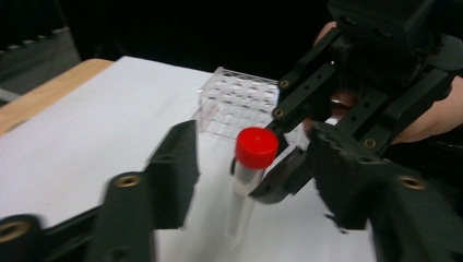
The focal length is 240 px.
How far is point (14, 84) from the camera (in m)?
1.49
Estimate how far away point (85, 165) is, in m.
0.31
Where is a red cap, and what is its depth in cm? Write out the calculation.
Pixel: (256, 149)
Opposite edges: (236, 145), (277, 151)
Span in the image = sqrt((277 - 236)**2 + (151 - 145)**2) = 41 px
True span ~ 2.1 cm
Distance = focal length * true span / span in the image = 240 * 2.1 / 41 = 12.3 cm
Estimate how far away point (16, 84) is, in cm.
149.3
